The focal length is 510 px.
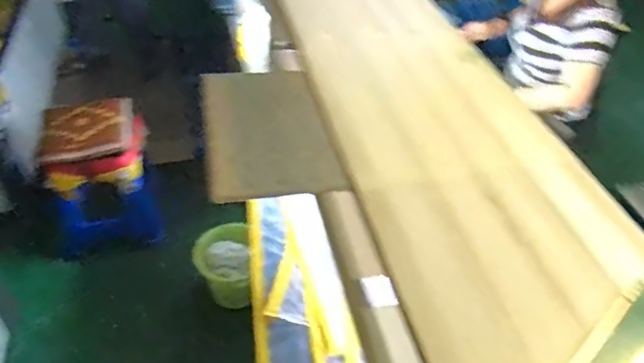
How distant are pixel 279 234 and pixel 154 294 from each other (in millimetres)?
1109

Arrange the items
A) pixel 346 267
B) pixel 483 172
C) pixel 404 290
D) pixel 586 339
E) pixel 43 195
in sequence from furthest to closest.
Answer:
pixel 43 195 → pixel 346 267 → pixel 483 172 → pixel 404 290 → pixel 586 339

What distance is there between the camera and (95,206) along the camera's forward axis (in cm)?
202.1

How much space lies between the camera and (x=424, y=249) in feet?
1.830

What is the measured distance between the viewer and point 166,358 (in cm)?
198.0

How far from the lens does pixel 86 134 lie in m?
1.688

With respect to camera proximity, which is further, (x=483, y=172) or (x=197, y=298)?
(x=197, y=298)

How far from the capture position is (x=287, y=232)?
3.763 feet

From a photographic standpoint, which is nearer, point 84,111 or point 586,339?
point 586,339

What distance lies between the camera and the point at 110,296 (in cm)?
200.2

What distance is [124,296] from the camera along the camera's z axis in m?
2.020

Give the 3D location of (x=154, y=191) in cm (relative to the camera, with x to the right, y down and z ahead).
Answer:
(-70.0, 4.2, 215.2)

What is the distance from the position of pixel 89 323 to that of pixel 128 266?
0.823 ft

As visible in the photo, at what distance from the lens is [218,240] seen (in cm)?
171.3

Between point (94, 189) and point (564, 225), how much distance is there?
181.7 cm

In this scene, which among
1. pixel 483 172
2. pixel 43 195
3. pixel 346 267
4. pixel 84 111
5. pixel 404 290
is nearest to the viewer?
pixel 404 290

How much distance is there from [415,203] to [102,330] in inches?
68.79

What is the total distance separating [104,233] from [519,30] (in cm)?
169.7

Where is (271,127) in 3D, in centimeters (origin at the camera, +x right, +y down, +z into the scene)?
(-9.5, -10.2, 97.3)

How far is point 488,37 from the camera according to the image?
1.820m

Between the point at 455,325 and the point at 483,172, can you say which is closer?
the point at 455,325

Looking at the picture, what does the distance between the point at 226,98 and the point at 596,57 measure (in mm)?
1149

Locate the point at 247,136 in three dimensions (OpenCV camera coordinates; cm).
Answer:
(-13.6, -8.3, 93.8)
